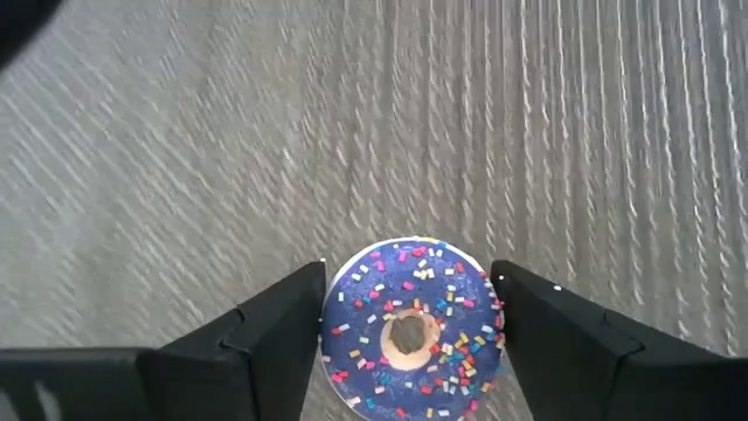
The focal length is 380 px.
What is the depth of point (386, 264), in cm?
9.4
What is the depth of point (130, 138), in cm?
16.0
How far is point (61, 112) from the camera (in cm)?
16.6
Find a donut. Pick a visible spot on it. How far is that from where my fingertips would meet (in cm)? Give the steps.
Where the fingertips would meet: pixel (411, 281), depth ≈ 11.0 cm
Donut: pixel (414, 313), depth ≈ 9.2 cm
Forward = object depth - fingertip depth = 9.2 - 11.0 = -1.8 cm
Right of the fingertips ≈ -0.1 cm
Down from the fingertips ≈ 0.5 cm
Total distance = sqrt(forward^2 + right^2 + down^2) = sqrt((-1.8)^2 + (-0.1)^2 + 0.5^2) = 1.9 cm
